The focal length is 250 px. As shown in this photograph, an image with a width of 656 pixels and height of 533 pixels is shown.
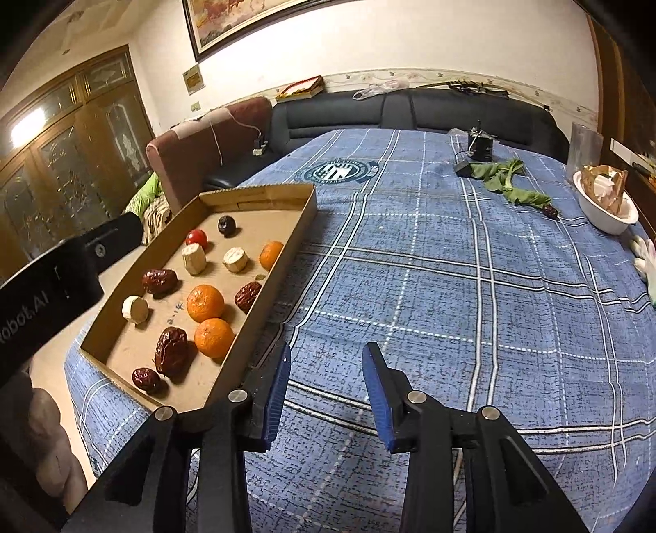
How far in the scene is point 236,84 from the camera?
157.8cm

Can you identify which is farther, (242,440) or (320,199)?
(320,199)

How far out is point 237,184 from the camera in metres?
1.329

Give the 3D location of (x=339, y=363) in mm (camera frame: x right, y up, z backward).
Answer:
(11, -59, -180)

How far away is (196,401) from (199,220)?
0.979 ft

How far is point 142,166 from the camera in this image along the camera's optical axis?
246.7cm

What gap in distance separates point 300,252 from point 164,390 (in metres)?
0.201

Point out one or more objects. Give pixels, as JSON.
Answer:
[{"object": "white glove", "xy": [648, 263]}, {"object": "loose date", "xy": [550, 211]}, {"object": "white bowl", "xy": [603, 213]}]

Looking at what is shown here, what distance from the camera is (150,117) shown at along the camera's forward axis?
2.247 metres

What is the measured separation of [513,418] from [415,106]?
1400 mm

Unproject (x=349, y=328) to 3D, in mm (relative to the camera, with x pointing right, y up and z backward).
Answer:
(21, -36, -198)

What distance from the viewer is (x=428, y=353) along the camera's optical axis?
16.8 centimetres

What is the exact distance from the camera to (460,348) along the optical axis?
0.166 meters

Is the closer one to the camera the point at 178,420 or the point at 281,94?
the point at 178,420

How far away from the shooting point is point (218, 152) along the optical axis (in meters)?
1.395

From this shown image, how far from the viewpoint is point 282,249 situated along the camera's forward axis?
0.743 ft

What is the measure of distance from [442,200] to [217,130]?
62.18 inches

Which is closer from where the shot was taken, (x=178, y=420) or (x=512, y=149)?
(x=178, y=420)
